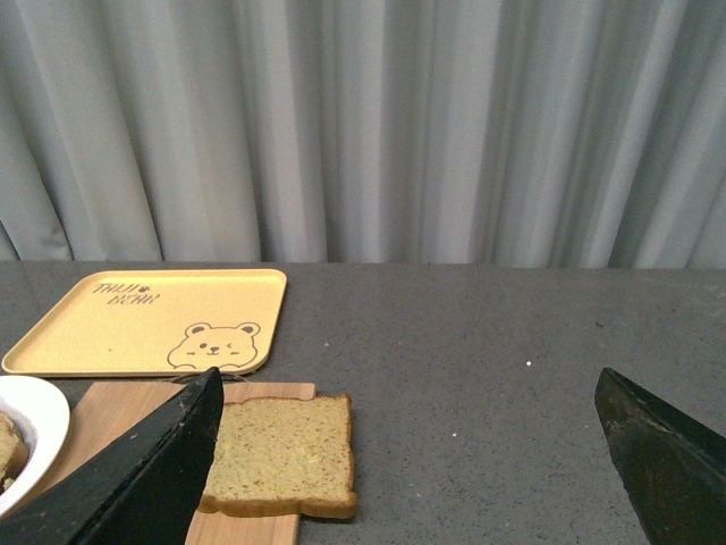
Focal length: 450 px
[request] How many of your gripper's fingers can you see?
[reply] Two
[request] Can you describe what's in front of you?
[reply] I see a dark speckled tabletop with a grey curtain hanging behind it. On the left there's a yellow tray with a bear drawing, a wooden board with a slice of bread lying partly over its edge, and a white dish holding some brown food that's cut off by the edge of the view. The right side of the table is mostly empty, and my two dark gripper fingers reach in from the sides.
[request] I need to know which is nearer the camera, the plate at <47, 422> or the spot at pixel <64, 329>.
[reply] the plate at <47, 422>
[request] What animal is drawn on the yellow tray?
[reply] A bear's face
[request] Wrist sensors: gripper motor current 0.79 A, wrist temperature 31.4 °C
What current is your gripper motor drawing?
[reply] 0.79 A
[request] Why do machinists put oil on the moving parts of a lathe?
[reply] Oil reduces friction and wear between the parts as they slide or turn against each other.
